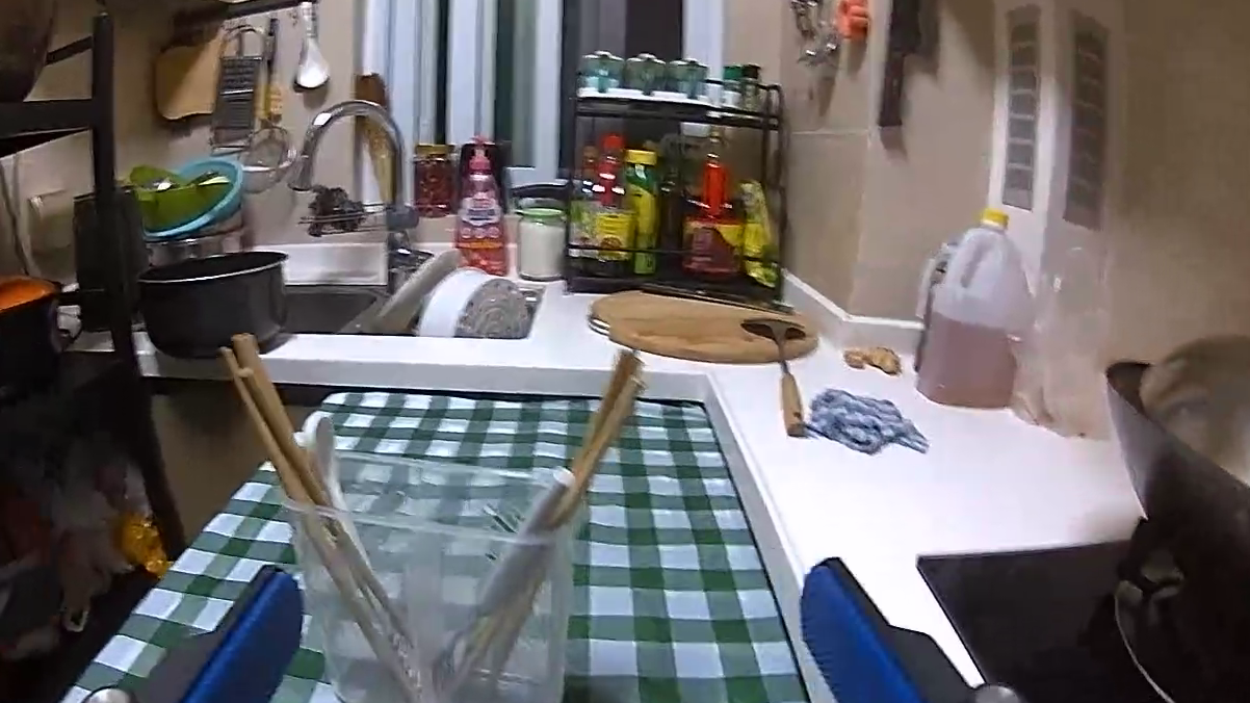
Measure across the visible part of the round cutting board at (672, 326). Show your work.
Actual span ≈ 33.5 cm
Edges: (591, 315), (816, 346)
Span in the image = √((816 − 591)² + (346 − 315)²) = 227 px
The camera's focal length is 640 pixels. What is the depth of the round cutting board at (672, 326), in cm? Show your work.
Depth = focal length × actual span / span in the image = 640 × 33.5 / 227 = 94.4 cm
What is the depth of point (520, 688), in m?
0.326
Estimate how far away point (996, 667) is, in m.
0.288
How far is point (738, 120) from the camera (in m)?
1.082
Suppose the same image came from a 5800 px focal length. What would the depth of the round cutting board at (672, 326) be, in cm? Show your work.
Depth = focal length × actual span / span in the image = 5800 × 33.5 / 227 = 855.9 cm
